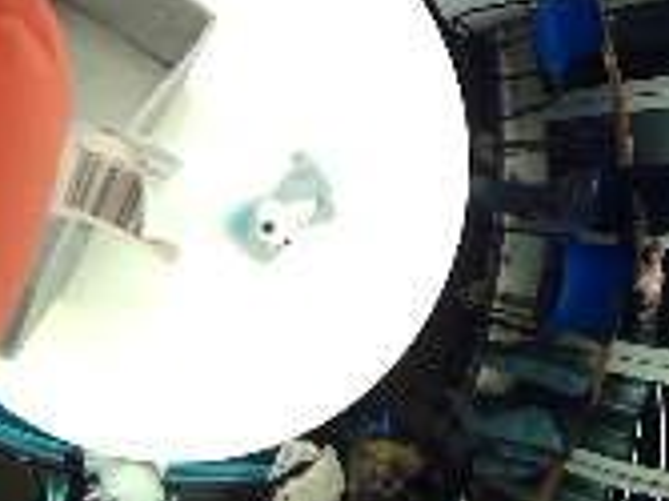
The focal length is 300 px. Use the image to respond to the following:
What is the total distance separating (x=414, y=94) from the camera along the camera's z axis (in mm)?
567

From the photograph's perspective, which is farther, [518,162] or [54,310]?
[518,162]

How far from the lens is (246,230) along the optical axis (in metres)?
0.357

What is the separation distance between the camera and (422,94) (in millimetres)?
583

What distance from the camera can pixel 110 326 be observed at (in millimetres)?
313

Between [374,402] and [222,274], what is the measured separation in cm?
160.7

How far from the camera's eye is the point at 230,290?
40.3 cm

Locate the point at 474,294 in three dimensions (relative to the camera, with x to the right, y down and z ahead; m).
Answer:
(1.081, 0.358, 2.264)

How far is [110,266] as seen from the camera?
305 mm

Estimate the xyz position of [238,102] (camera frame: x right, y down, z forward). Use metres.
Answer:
(-0.129, -0.203, 0.367)

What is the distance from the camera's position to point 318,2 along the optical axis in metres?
0.411

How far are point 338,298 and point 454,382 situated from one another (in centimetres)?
220.3

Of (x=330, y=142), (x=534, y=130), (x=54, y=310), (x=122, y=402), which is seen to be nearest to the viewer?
(x=54, y=310)

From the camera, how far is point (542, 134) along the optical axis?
7.463 feet

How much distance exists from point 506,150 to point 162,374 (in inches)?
113.38

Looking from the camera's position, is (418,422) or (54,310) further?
(418,422)

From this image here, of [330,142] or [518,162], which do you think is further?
[518,162]

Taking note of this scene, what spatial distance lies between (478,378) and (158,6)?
294.9 cm

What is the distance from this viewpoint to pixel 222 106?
35.6 cm

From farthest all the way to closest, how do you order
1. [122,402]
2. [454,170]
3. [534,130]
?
[534,130] > [454,170] > [122,402]

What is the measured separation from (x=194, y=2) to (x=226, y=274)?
1.068ft

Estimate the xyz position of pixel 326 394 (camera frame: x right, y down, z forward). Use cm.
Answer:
(-0.8, 26.3, 53.1)

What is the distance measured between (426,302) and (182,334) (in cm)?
49.5
